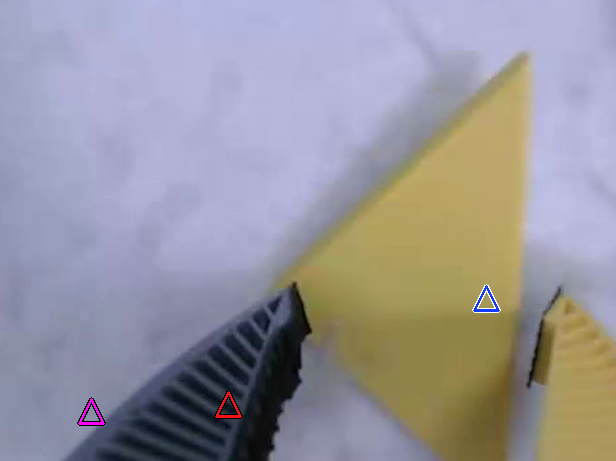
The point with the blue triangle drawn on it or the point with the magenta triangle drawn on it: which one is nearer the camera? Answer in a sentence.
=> The point with the blue triangle drawn on it is closer.
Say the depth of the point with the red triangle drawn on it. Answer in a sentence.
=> The camera is 0.096 metres from the point with the red triangle drawn on it.
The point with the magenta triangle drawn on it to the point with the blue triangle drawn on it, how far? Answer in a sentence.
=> My estimate is 0.088 metres.
